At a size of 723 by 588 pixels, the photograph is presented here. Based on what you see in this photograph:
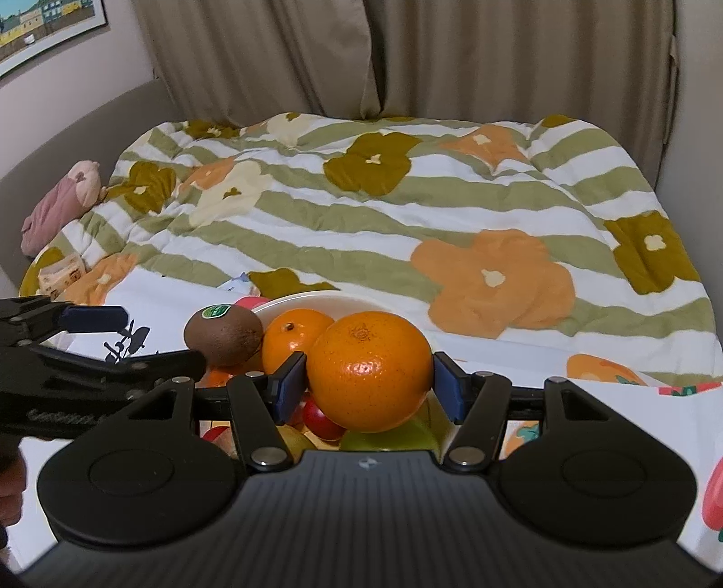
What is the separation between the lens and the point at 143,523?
3.2 cm

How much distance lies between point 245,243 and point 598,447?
75.9 centimetres

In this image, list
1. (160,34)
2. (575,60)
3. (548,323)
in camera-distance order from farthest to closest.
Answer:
1. (160,34)
2. (575,60)
3. (548,323)

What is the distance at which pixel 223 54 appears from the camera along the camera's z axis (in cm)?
112.8

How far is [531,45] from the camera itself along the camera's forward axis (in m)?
0.791

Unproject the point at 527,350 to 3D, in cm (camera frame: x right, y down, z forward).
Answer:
(13.9, 6.1, 26.2)

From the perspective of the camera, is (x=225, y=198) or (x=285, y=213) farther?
(x=225, y=198)

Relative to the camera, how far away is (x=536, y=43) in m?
0.778

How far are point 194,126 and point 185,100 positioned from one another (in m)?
0.280

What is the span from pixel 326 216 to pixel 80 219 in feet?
2.875

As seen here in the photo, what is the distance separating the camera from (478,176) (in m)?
0.697

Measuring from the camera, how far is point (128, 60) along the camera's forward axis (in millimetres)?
1064

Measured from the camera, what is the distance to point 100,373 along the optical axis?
99 mm

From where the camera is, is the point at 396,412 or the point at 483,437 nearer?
the point at 483,437

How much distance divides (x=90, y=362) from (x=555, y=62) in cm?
125.7

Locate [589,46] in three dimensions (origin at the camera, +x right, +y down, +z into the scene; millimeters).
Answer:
(723, -751, 702)

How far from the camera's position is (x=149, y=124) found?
3.941ft
